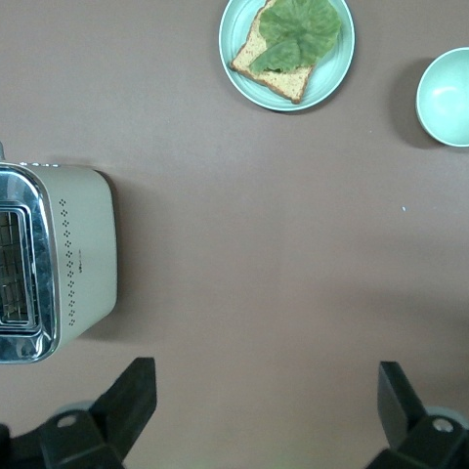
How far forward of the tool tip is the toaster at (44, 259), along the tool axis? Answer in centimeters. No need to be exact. 29 centimeters
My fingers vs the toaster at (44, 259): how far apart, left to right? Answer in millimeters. 289 millimeters left
